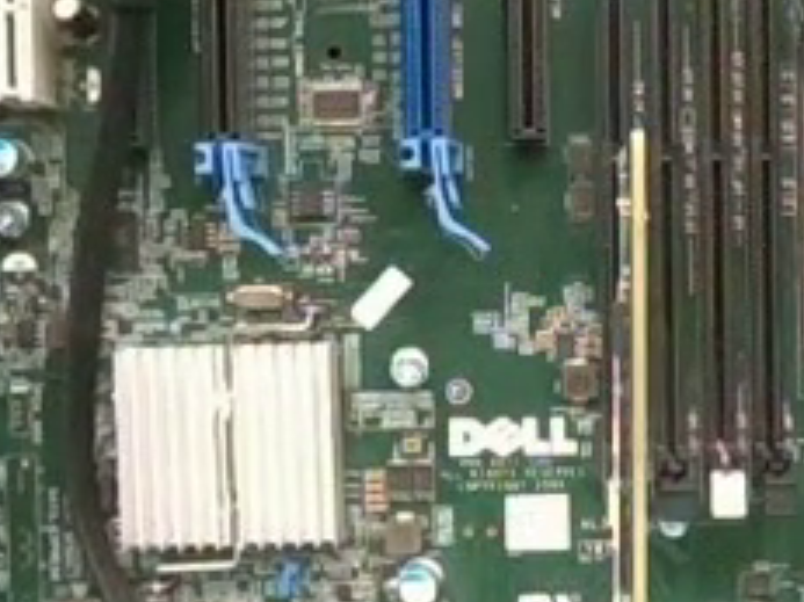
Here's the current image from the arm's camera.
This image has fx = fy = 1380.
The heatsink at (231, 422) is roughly 1.8 inches across.
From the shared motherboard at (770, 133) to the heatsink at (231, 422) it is 5.0 inches.
